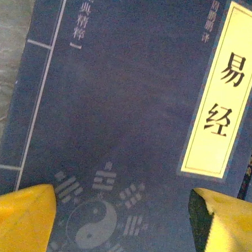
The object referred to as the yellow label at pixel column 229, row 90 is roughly 9.1 cm long.
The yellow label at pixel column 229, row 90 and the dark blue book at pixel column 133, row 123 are 5.9 cm apart.
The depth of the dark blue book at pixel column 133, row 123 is 10.3 cm.
